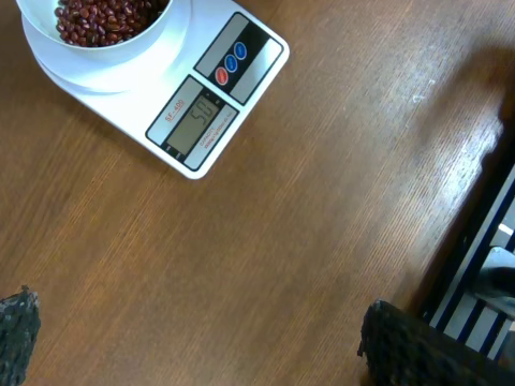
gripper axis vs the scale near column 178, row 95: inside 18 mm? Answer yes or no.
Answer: No.
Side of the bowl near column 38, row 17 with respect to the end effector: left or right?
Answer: Left.
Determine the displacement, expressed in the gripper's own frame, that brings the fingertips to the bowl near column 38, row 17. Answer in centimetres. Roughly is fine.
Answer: Left: 13 cm / up: 8 cm / forward: 22 cm.
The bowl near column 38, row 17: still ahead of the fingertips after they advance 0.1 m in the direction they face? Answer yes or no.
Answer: Yes.
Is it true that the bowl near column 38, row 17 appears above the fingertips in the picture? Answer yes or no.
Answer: Yes.
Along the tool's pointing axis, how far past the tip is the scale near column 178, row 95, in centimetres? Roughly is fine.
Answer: 24 cm.
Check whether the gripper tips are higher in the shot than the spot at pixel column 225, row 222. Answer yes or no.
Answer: No.
